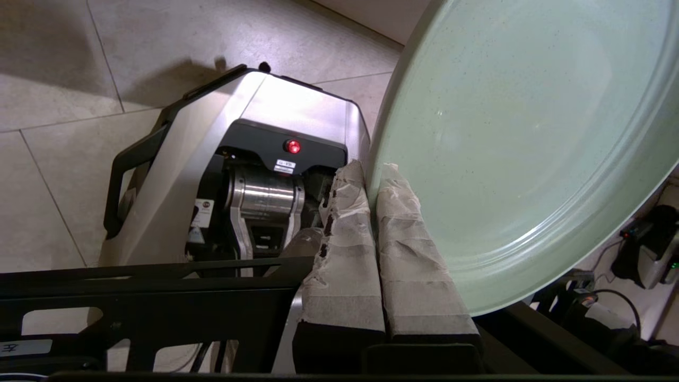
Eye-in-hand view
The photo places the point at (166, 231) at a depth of 23.7 inches.
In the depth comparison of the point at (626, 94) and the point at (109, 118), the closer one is the point at (626, 94).
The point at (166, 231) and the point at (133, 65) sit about 14.1 inches from each other.
